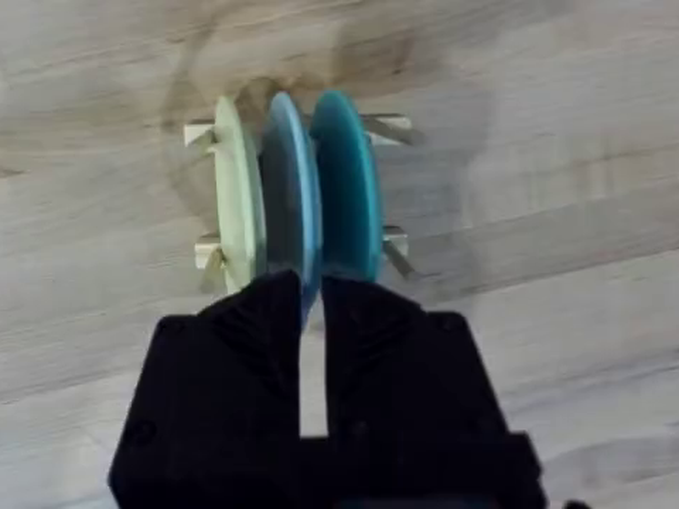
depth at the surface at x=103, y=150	0.287m.
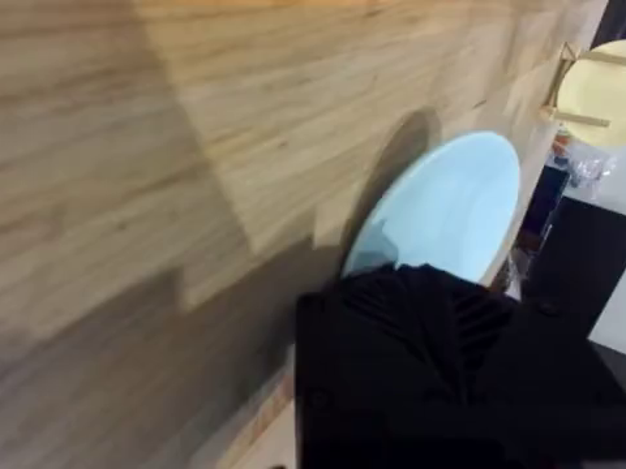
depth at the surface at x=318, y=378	0.133m.
